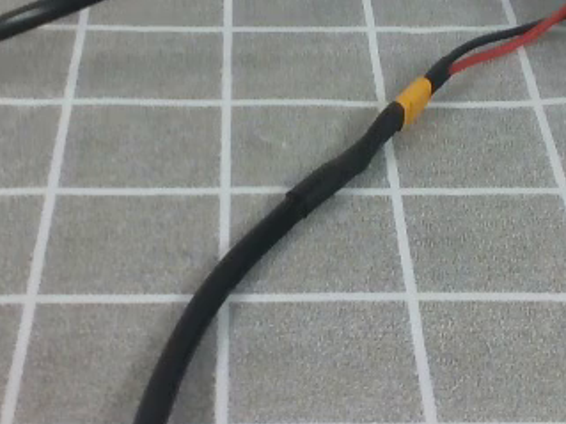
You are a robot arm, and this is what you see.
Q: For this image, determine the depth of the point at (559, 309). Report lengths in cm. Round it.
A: 28 cm
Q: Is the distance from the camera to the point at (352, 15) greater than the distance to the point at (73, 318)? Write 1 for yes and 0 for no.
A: 1
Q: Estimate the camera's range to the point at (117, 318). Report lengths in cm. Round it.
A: 28 cm
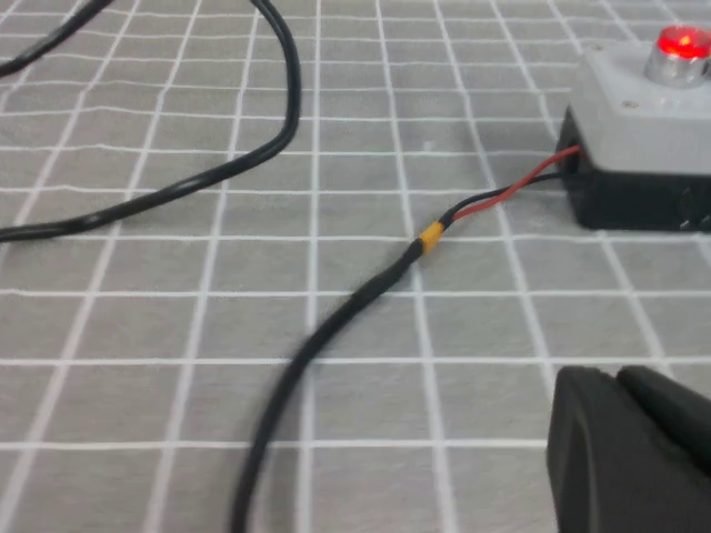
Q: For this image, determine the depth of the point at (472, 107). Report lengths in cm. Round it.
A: 44 cm
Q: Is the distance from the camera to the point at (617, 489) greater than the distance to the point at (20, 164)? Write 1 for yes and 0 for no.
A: 0
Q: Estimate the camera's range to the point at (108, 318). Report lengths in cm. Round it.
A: 30 cm
